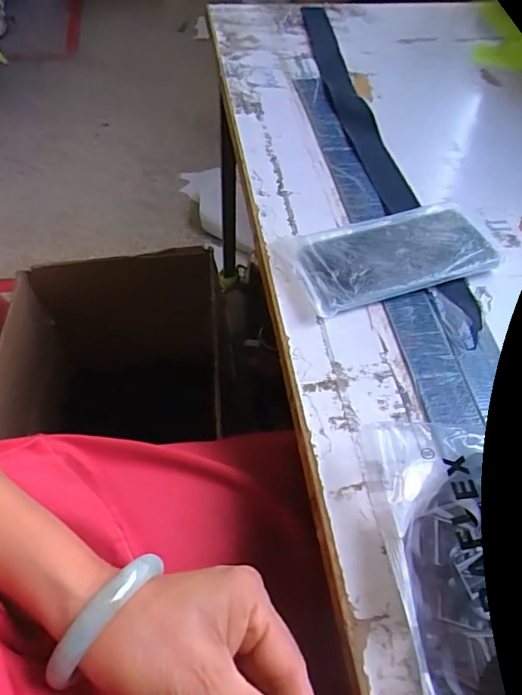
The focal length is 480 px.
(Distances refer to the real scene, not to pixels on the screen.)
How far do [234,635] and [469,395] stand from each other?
234 mm

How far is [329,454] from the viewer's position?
1.076ft

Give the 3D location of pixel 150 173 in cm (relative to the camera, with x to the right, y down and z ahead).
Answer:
(-38.0, -59.9, 165.6)

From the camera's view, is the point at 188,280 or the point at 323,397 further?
the point at 188,280

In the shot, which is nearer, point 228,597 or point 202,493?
point 228,597

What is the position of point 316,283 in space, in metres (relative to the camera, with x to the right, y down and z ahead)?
(0.047, -0.054, 0.403)

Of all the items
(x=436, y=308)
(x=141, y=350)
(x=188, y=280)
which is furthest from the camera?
(x=141, y=350)

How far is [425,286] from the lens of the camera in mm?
411

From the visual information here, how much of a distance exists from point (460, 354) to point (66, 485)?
30.9cm

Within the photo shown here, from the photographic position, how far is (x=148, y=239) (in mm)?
1488

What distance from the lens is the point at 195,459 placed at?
0.371 metres

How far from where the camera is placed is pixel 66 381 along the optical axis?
1.061 meters

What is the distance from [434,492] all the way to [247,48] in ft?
2.128

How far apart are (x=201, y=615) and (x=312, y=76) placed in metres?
0.646

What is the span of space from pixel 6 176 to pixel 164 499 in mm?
1660

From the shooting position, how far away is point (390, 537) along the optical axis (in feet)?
0.927

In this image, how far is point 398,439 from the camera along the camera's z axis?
1.102 ft

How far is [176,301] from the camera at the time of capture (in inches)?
38.06

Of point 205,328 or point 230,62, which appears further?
point 205,328

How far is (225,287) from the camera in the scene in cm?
114.9

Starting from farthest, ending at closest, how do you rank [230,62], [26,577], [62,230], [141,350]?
[62,230] > [141,350] > [230,62] > [26,577]

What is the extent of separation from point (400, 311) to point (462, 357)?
0.203 ft

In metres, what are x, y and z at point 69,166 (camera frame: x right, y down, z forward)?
(-0.685, -0.650, 1.723)
